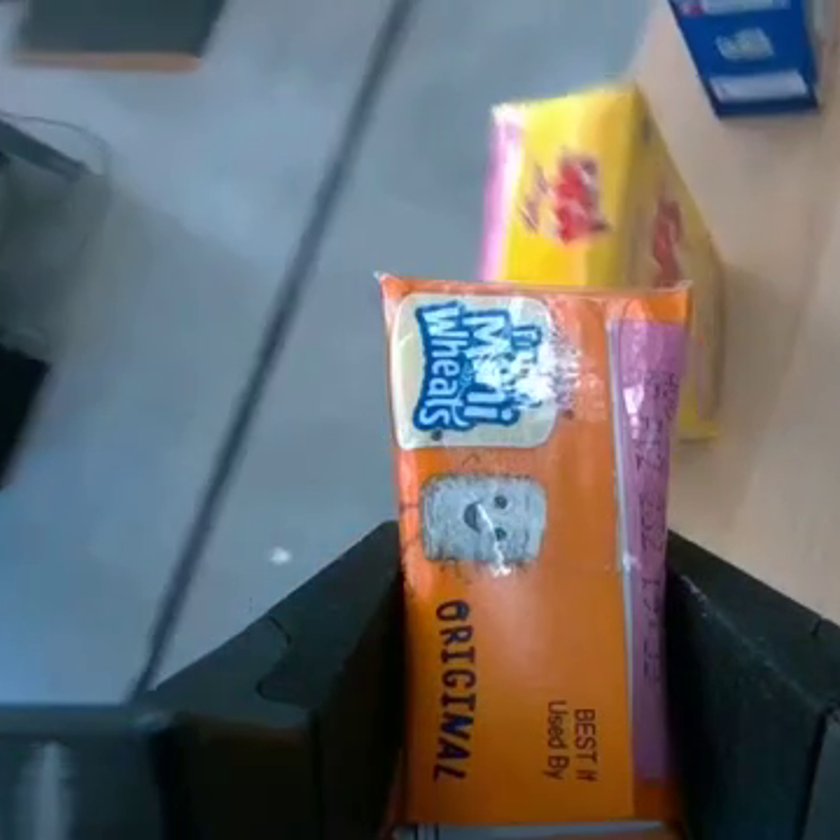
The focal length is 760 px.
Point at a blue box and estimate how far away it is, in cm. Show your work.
Position in the image: (759, 38)
Edges: (694, 58), (824, 58)
Apparent size = 824 - 694 = 130 px
True size ~ 4.5 cm
Depth = focal length * true size / apparent size = 760 * 4.5 / 130 = 26.3 cm
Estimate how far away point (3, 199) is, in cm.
290.8
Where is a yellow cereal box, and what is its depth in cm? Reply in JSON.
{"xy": [591, 213], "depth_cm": 19.0}
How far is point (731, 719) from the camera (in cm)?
7.3
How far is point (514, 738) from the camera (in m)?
0.079
